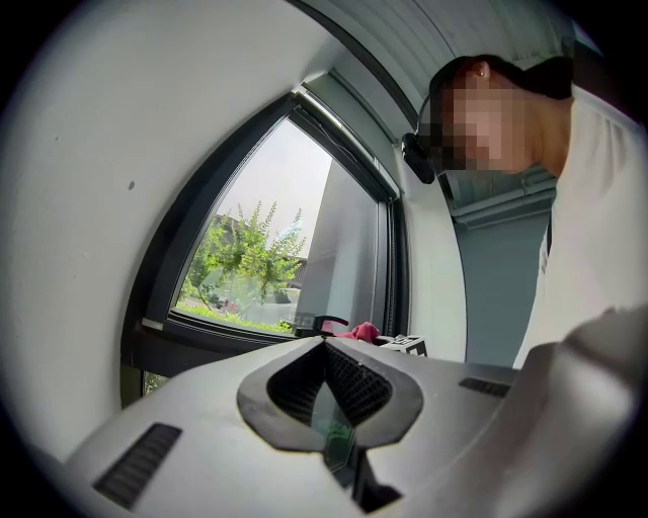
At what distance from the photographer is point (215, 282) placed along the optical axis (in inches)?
11.18

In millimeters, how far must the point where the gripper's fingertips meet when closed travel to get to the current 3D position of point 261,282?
291

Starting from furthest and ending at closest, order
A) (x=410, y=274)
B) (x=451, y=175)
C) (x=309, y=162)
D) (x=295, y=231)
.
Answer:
(x=451, y=175), (x=410, y=274), (x=309, y=162), (x=295, y=231)

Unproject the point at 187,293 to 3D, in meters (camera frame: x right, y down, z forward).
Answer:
(-0.261, 0.064, 0.239)

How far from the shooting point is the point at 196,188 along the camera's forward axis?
0.193 m

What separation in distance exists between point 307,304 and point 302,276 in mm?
83

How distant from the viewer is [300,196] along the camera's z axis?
0.480 metres

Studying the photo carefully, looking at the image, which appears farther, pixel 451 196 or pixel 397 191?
pixel 451 196

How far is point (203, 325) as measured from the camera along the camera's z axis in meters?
0.200

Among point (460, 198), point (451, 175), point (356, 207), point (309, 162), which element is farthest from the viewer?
point (460, 198)

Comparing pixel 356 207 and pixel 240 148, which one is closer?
pixel 240 148

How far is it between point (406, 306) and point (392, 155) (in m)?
0.992

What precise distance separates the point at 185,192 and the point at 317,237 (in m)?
0.386

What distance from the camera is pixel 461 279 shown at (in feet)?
1.491

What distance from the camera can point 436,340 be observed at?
0.447 m

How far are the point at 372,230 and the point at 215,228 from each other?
709 millimetres

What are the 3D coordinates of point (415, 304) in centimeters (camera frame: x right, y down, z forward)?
(38.8, 17.8, 56.5)

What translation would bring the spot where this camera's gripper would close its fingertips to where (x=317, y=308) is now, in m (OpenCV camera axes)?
(-0.022, 0.094, 0.357)

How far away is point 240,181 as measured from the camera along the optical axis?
0.346 meters

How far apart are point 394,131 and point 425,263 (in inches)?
42.53

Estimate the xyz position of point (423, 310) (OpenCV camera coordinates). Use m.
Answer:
(0.406, 0.196, 0.531)

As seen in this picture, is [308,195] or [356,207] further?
[356,207]

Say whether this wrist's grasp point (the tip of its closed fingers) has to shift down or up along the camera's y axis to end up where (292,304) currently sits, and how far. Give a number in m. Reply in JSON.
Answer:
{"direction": "down", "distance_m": 0.064}

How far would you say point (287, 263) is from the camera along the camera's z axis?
1.359ft

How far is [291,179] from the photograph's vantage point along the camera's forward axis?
0.463 m

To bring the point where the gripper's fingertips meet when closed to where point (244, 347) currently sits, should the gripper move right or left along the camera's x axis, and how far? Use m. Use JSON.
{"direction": "left", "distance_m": 0.134}

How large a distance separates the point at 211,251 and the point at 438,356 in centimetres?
76.1
